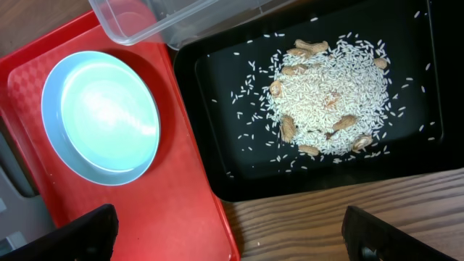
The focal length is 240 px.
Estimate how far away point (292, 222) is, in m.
0.313
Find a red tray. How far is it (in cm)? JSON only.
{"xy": [175, 228], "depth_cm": 35.5}
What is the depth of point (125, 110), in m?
0.322
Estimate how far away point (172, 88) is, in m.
0.304
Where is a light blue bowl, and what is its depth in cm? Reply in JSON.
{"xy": [100, 116], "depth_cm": 33.4}
